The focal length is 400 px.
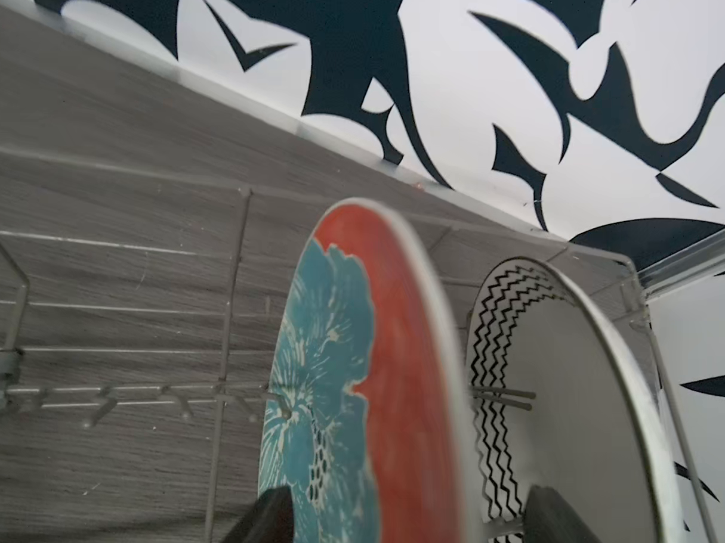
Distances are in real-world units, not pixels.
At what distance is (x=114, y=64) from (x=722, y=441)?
28.94 inches

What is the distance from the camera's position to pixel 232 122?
15.91 inches

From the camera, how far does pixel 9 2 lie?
39.2 centimetres

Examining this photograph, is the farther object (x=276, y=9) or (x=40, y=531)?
(x=276, y=9)

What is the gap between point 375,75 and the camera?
0.389 meters

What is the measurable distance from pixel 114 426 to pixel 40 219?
5.90 inches

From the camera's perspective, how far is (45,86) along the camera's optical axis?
0.362 metres

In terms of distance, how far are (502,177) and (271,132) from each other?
0.841 feet

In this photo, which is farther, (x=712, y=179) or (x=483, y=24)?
(x=712, y=179)

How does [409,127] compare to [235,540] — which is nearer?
[235,540]

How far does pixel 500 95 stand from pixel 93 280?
36.6 cm

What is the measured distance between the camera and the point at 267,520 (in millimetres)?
80

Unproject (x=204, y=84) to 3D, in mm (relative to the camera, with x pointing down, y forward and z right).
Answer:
(-168, 418, -149)

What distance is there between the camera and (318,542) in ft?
0.444

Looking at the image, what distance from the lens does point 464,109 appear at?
0.397 metres

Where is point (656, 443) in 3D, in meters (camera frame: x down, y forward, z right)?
(0.056, 0.126, 0.102)

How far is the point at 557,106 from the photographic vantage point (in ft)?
1.221

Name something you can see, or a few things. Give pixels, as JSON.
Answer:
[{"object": "white zigzag-rimmed plate", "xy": [561, 381]}, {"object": "round red-and-teal flower plate", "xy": [338, 381]}]
